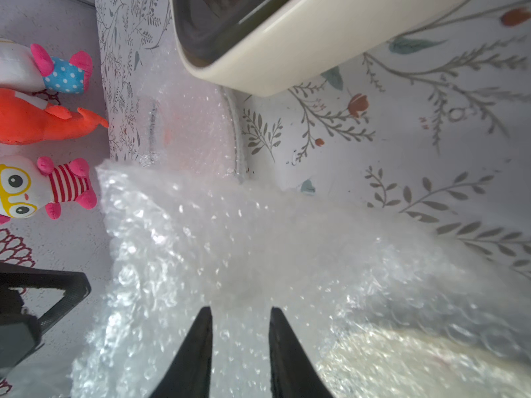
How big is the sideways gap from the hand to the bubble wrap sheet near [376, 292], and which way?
Right by 8.4 centimeters
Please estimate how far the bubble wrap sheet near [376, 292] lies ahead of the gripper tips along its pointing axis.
3.6 centimeters
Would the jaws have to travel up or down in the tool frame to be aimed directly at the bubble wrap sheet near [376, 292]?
Down
